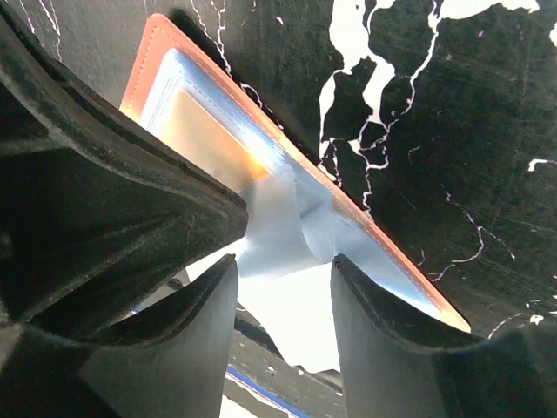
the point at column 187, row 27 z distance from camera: 0.127 m
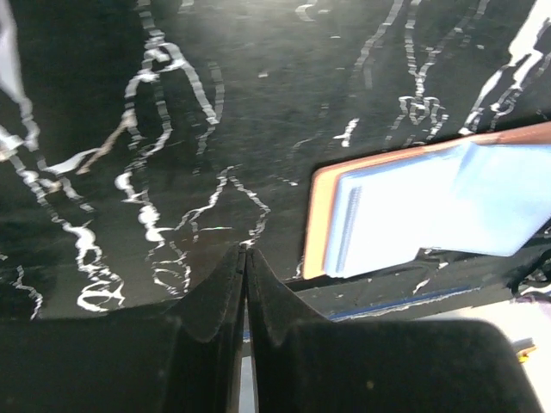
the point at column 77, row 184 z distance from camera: 0.150 m
